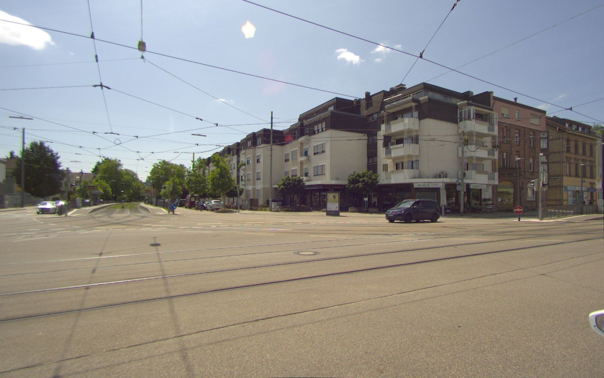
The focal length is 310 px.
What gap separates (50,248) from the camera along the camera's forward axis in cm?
840

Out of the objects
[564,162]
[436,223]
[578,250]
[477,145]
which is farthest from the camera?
[564,162]

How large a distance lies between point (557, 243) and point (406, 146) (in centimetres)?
2475

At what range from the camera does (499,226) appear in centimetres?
1709

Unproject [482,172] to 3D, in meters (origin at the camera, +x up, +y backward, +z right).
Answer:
(2.15, -36.09, 20.76)

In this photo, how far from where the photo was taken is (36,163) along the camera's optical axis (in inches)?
2848

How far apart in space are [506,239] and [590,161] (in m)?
63.7

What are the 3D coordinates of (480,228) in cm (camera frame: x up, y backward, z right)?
(-179, -1552, 881)

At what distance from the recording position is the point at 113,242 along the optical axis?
365 inches

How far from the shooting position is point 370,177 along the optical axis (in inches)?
1379

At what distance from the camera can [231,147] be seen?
210 ft

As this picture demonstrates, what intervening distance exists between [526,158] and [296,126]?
3389 cm

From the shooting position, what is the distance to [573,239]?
458 inches

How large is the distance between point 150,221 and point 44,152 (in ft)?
260

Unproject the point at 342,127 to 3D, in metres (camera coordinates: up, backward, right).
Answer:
(8.03, -40.76, 5.01)

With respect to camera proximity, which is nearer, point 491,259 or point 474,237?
point 491,259

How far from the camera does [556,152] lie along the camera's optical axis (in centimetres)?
5026

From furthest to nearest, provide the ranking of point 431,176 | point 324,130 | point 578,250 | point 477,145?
point 324,130 → point 477,145 → point 431,176 → point 578,250

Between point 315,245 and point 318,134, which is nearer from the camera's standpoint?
point 315,245

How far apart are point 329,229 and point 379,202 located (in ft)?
87.0

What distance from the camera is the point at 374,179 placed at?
115 feet

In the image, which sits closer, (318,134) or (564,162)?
(318,134)

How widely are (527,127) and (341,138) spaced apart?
1086 inches
